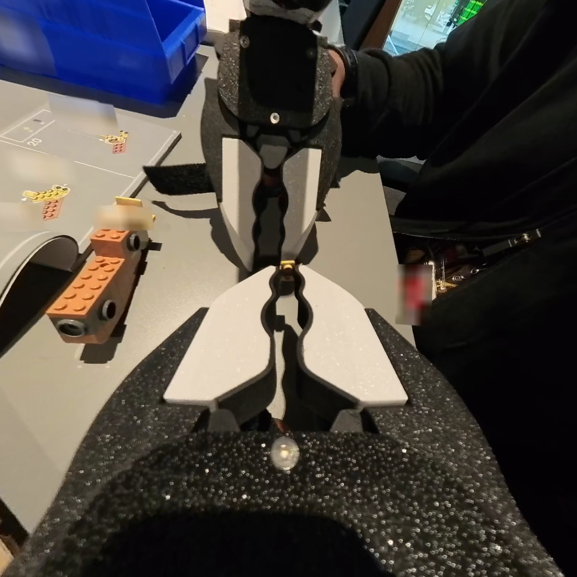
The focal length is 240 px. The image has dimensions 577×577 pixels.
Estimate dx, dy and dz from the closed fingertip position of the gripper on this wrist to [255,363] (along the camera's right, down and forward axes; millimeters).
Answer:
(-9, 33, -71)

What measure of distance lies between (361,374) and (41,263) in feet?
0.687

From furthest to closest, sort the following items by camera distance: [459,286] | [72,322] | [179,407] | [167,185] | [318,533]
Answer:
1. [459,286]
2. [167,185]
3. [72,322]
4. [179,407]
5. [318,533]

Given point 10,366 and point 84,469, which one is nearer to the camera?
point 84,469

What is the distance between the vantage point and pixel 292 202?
0.175 m

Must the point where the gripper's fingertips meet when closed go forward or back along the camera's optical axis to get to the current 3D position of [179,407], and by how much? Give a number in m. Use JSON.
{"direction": "back", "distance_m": 0.082}

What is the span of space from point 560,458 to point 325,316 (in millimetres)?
206

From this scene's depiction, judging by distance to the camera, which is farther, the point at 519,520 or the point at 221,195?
the point at 221,195

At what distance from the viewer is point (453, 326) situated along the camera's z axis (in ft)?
0.750

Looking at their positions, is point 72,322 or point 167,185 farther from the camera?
point 167,185

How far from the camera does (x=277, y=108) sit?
6.09 inches

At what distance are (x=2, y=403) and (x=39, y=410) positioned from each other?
0.017 metres

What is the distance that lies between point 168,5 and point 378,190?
404 mm

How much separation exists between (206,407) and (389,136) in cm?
37.2

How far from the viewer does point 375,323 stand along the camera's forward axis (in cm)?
8.8

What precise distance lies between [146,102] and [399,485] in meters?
0.405

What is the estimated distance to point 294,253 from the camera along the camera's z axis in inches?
7.46

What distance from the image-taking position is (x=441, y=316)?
0.788ft

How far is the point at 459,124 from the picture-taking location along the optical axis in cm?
27.3

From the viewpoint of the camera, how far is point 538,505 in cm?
17.6

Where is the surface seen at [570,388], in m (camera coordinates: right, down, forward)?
(0.182, 0.065, 0.157)

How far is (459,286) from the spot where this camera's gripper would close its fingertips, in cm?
19.0

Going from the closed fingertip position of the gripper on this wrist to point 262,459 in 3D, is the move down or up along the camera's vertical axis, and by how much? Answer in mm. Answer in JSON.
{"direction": "down", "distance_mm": 45}

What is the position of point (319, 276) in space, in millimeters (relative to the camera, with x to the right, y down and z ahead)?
(15, -6, 115)

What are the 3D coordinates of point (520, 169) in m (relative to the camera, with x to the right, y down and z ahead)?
(0.196, -0.100, 0.204)

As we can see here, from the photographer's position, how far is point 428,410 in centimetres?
6.1

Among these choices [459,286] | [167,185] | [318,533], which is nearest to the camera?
[318,533]
